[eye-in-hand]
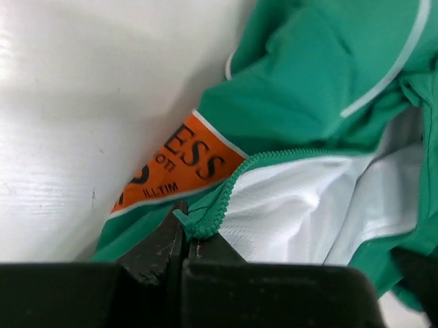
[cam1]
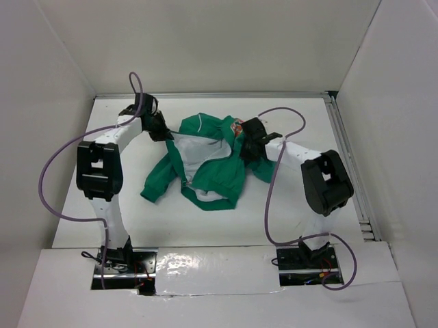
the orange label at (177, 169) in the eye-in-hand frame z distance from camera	7.1 in
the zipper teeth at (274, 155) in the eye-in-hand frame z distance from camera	7.4 in
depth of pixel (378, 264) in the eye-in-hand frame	12.9 in
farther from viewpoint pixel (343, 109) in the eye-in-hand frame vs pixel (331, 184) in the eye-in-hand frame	pixel (331, 184) in the eye-in-hand frame
